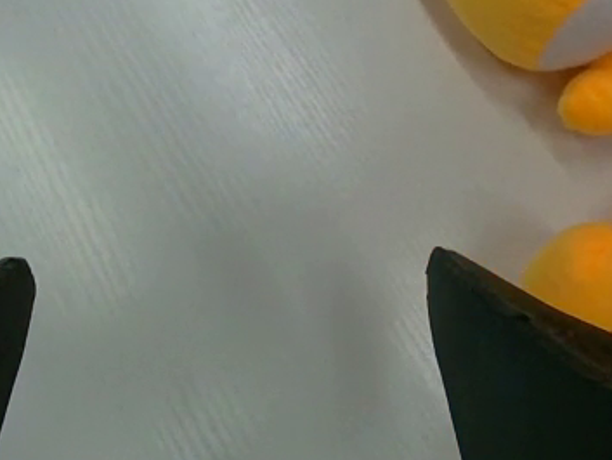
Q1. Can you tell if pixel column 56, row 348 is more than 0.2 meters away from the camera? True or false?
A1. true

Q2. Can you tell if pixel column 375, row 318 is more than 0.1 meters away from the camera? True or false?
A2. true

Q3. Can you tell if pixel column 456, row 401 is more than 0.3 meters away from the camera? True or false?
A3. false

Q4. Can you tell if pixel column 366, row 394 is more than 0.1 meters away from the camera? True or false?
A4. true

Q5. Can you tell if pixel column 257, row 13 is more than 0.46 meters away from the camera? True or false?
A5. false

Q6. Can you tell if pixel column 195, row 341 is more than 0.21 meters away from the camera? True or false?
A6. true

Q7. How much distance separates the camera from pixel column 99, row 82?
A7. 0.303 meters

